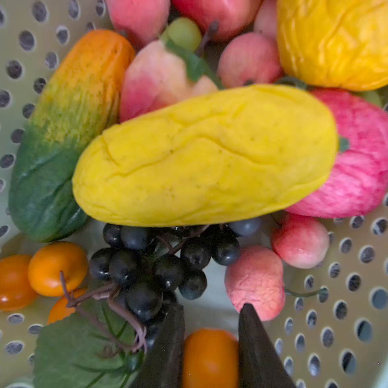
The little orange fruit at column 210, row 356 lies roughly 2.2 centimetres from the fingertips.
